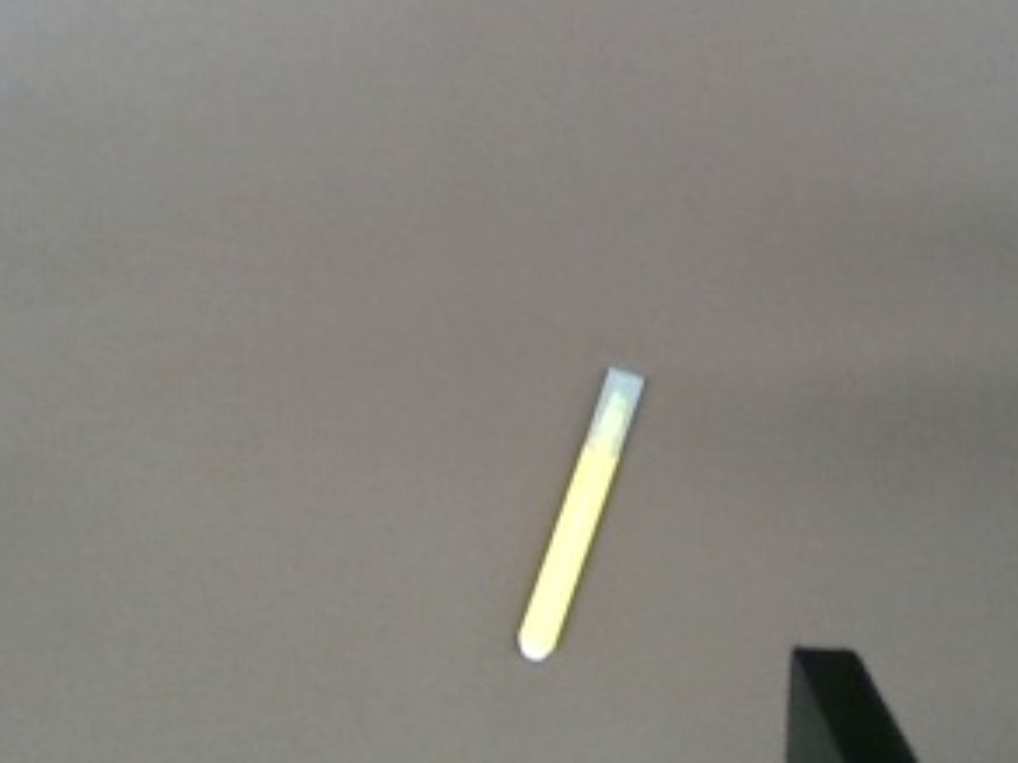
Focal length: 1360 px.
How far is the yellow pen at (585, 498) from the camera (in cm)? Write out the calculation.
True size ≈ 13.6 cm
Edge pixels: (531, 661), (627, 372)
Apparent size = √((627 − 531)² + (661 − 372)²) = 305 px
Depth = focal length × true size ÷ apparent size = 1360 × 13.6 ÷ 305 = 60.6 cm
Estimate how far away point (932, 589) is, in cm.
58.6
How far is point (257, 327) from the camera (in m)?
0.575
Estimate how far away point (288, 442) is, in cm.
58.2
